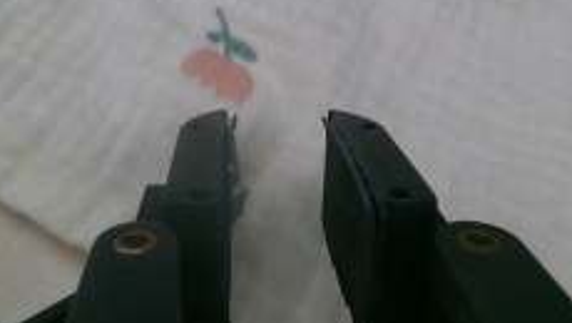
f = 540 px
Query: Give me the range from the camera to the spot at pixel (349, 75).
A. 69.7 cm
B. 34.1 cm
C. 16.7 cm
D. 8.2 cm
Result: C
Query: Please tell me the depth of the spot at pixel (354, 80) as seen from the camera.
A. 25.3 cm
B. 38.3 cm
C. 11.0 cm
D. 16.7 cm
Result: D
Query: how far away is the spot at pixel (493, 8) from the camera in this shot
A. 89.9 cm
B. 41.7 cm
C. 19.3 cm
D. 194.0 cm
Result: C
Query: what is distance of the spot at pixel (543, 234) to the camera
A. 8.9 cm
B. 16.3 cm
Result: B
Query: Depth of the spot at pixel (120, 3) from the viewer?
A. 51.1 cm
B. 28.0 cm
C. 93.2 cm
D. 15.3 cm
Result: D
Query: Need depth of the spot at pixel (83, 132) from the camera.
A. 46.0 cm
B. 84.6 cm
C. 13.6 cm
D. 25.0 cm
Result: C
